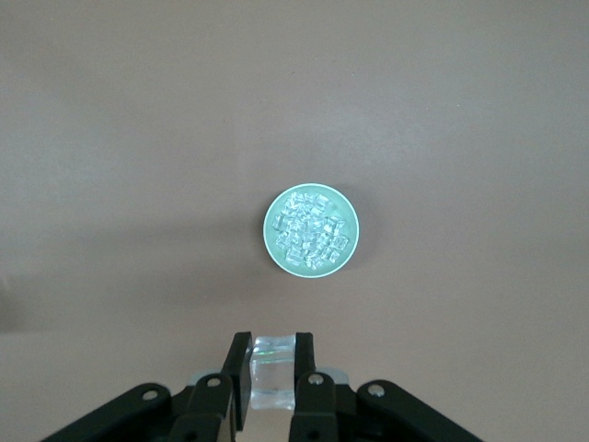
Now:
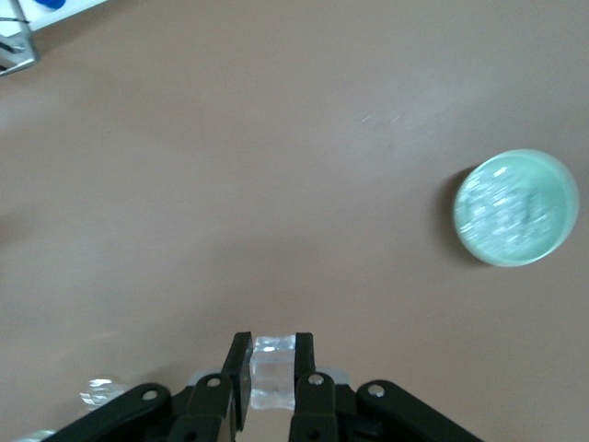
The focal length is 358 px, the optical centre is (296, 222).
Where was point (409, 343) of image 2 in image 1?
[217, 319]
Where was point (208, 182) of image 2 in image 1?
[78, 137]
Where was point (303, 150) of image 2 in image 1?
[166, 132]
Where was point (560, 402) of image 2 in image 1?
hidden
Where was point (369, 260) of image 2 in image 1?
[200, 241]
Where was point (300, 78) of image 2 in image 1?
[178, 69]
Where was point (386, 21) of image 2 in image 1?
[263, 41]
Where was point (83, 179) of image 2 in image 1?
out of view
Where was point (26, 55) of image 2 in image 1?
out of view
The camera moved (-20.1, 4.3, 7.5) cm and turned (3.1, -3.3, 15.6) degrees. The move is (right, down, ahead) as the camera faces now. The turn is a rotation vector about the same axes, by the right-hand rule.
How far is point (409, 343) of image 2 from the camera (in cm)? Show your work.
Same point in image 1: (217, 319)
Lens distortion: small
With the camera's turn undone = (217, 319) rotated by (-3.1, 3.3, -15.6) degrees = (269, 354)
Disparity in x = 269 - 409 = -140 px
Pixels from centre = 269 - 296 = -27 px
Depth = (focal length × move right - pixels from centre × move ahead) / disparity = (358 × (-20.1) - (-27) × 7.5) / (-140) = (-7195.8 - (-202.5)) / (-140) = -6993.3 / (-140) = 50.0 cm
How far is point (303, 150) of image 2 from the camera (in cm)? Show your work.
Same point in image 1: (166, 132)
Lens distortion: small
With the camera's turn undone = (166, 132) rotated by (-3.1, 3.3, -15.6) degrees = (174, 188)
Disparity in x = 174 - 303 = -129 px
Pixels from centre = 174 - 296 = -122 px
Depth = (focal length × move right - pixels from centre × move ahead) / disparity = (358 × (-20.1) - (-122) × 7.5) / (-129) = (-7195.8 - (-915)) / (-129) = -6280.8 / (-129) = 48.7 cm
